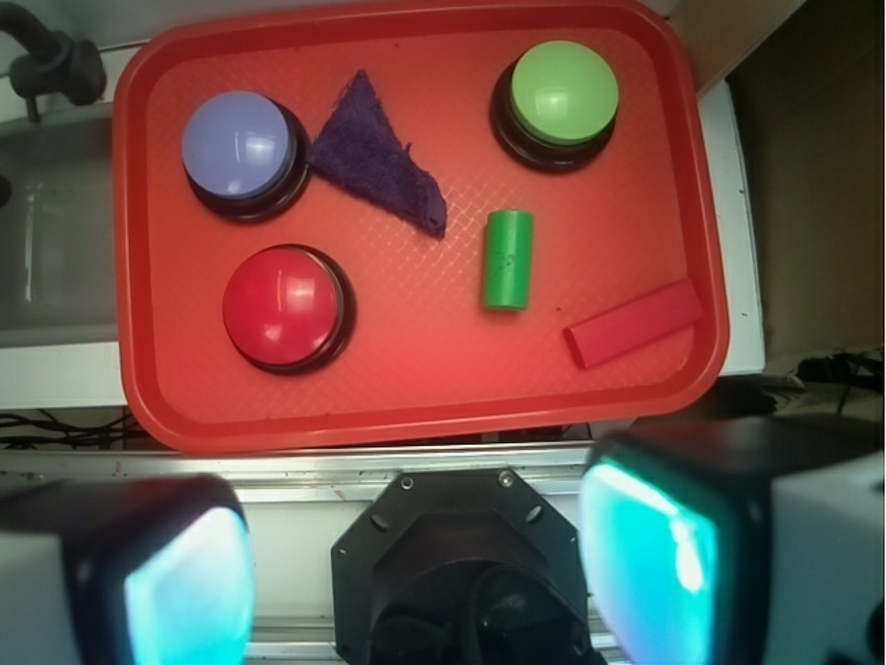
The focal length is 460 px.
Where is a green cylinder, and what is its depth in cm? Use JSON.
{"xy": [508, 259], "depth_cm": 28.6}
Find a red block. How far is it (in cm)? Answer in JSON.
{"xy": [633, 322], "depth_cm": 30.0}
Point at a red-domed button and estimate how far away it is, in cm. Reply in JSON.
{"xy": [285, 306], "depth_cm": 27.5}
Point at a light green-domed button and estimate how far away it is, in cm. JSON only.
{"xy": [561, 93], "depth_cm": 28.4}
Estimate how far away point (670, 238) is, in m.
0.316
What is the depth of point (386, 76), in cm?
31.9
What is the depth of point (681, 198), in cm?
31.6
